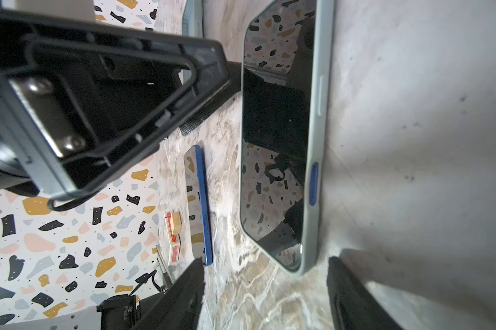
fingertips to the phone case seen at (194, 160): 19 cm
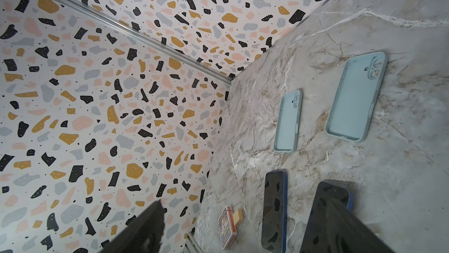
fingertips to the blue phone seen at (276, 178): 34 cm
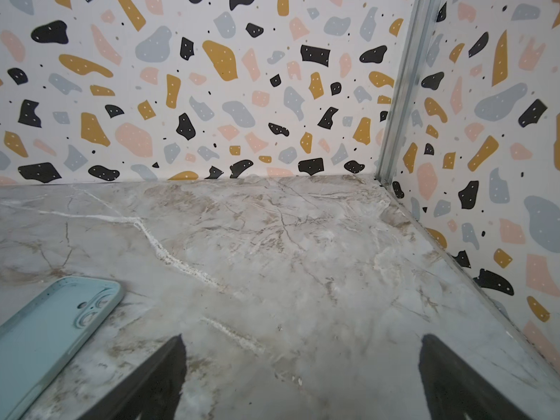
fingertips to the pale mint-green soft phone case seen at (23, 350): 26 cm
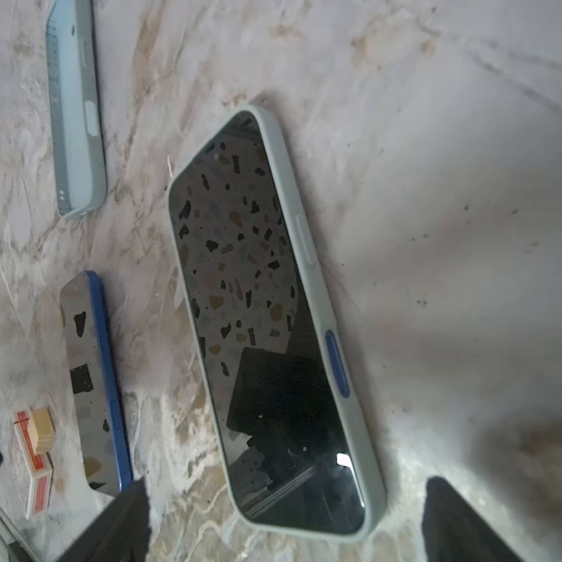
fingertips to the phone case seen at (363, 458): 3 cm
